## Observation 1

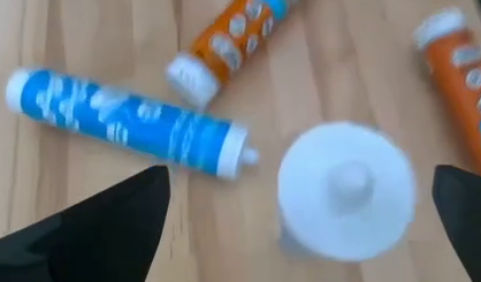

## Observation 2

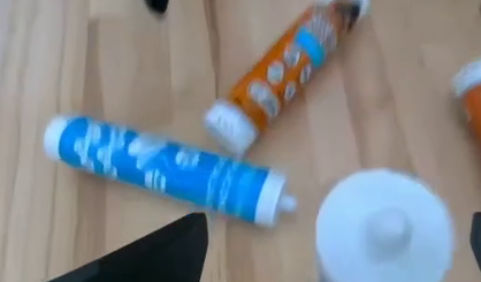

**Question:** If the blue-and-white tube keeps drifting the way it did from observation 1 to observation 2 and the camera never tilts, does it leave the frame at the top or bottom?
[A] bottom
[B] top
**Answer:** A

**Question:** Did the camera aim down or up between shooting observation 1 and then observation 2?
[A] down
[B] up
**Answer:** B

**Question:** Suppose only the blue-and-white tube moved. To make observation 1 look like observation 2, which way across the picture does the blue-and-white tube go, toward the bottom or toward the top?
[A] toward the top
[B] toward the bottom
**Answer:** B

